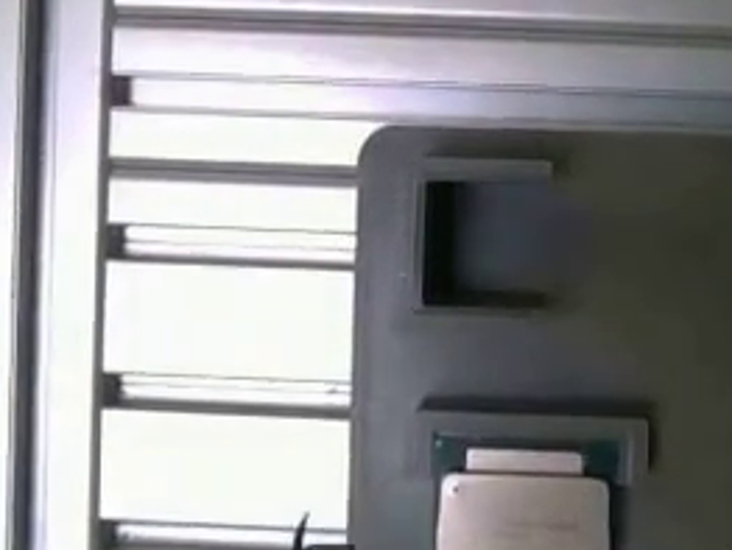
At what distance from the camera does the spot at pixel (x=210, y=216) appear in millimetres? 297
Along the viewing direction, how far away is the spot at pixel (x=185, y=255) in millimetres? 300
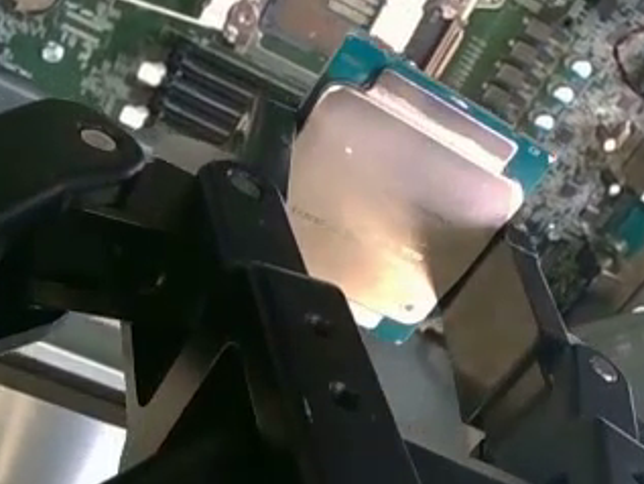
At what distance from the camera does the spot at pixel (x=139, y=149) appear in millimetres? 110
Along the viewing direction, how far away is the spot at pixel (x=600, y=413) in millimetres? 104
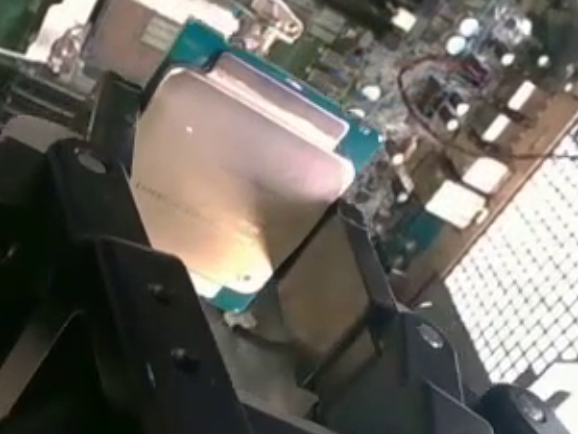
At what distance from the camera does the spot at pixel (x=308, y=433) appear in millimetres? 89
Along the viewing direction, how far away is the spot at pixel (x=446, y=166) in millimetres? 359
